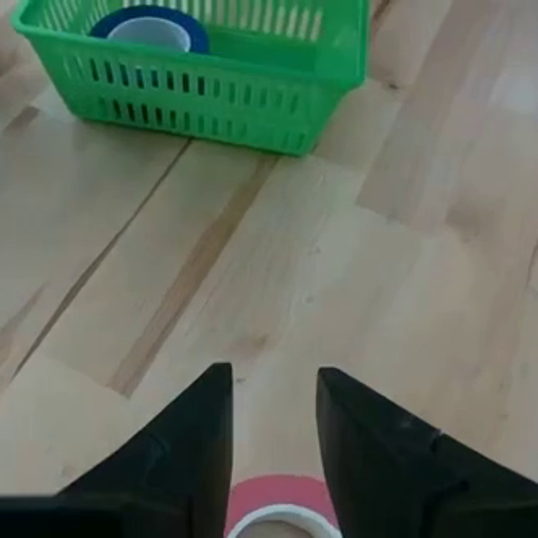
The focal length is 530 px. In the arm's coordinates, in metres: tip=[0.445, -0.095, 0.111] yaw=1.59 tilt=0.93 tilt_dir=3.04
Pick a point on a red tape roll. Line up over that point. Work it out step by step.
Red tape roll: pixel (273, 493)
Going straight down, the gripper lands at: (217, 492)
Gap right in the picture ~ 0.015 m
Gap up in the picture ~ -0.004 m
Picture right, in the arm's axes = (cos(yaw), sin(yaw)) = (cos(1.59), sin(1.59)) = (-0.019, 1.000)
Picture up, in the arm's axes = (-sin(yaw), cos(yaw)) = (-1.000, -0.019)
Move = gap right * picture right + gap up * picture up = 0.015 * (-0.019, 1.000) + (-0.004) * (-1.000, -0.019) = (0.004, 0.015) m
Target = tip + move = (0.445, -0.095) + (0.004, 0.015) = (0.449, -0.080) m
Length of the move = sqrt(0.004**2 + 0.015**2) = 0.016 m
Lined up before the move (within 0.02 m)? 0.016 < 0.02, so yes
